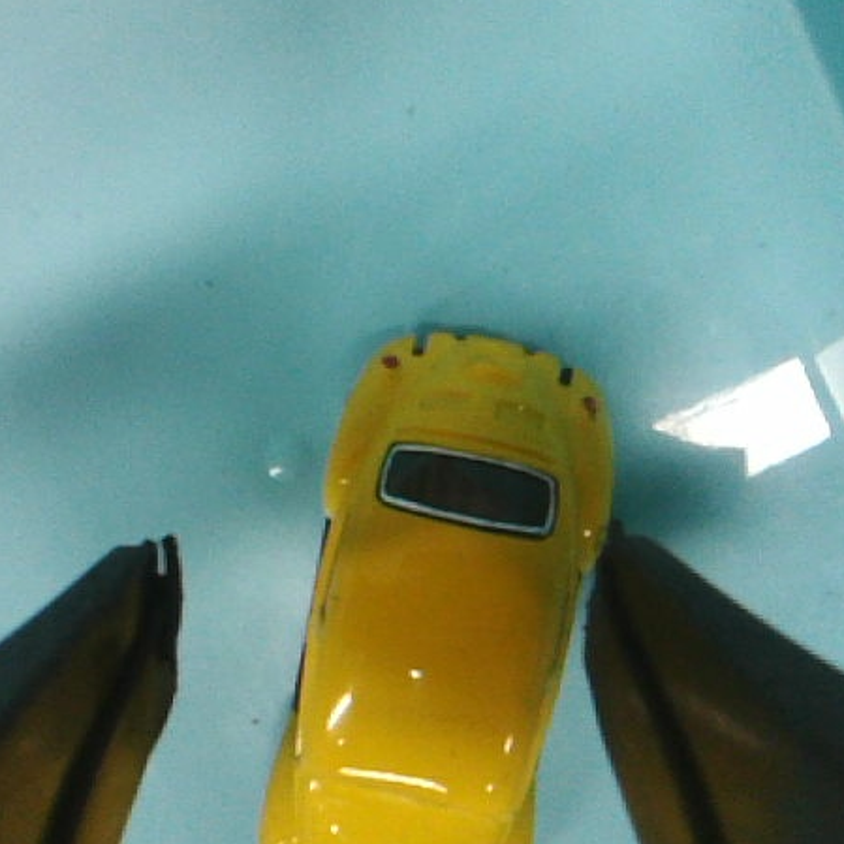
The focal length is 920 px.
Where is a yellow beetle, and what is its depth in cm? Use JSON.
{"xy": [470, 474], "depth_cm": 13.5}
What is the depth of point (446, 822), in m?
0.13
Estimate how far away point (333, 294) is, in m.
0.17
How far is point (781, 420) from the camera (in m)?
0.16
